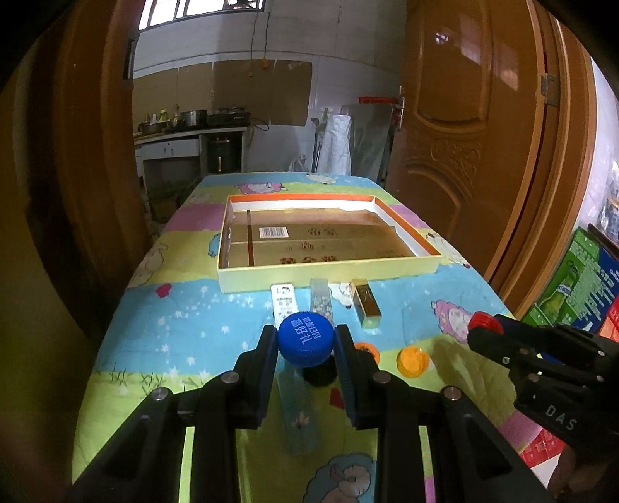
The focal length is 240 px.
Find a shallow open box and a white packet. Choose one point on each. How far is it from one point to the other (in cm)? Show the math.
Shallow open box: at (329, 275), depth ≈ 27.0 cm
White packet: at (284, 302), depth ≈ 24.1 cm
Gap across the image ≈ 5.5 cm
Depth gap = 27.0 - 24.1 = 2.9 cm
Total distance = √(gap across the image² + depth gap²) = √(5.5² + 2.9²) = 6.2 cm
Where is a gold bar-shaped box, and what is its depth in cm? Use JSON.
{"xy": [368, 306], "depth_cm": 23.6}
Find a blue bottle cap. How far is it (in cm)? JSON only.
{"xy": [306, 339], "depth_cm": 11.2}
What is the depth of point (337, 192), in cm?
57.7
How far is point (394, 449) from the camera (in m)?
0.046
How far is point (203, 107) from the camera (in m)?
1.616
